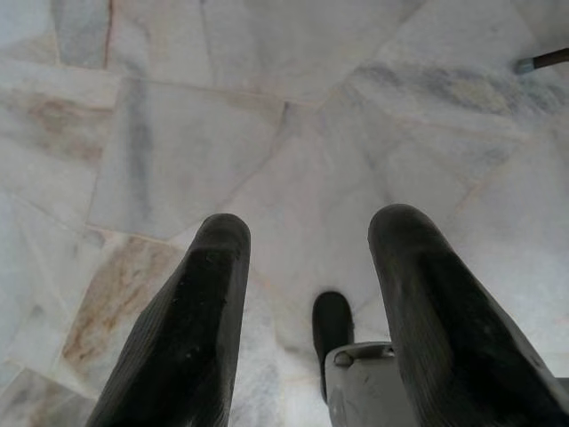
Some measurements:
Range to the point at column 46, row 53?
76.6 centimetres
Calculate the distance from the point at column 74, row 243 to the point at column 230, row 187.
32.9 centimetres
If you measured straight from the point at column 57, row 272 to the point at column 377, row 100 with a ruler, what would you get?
70.3 centimetres
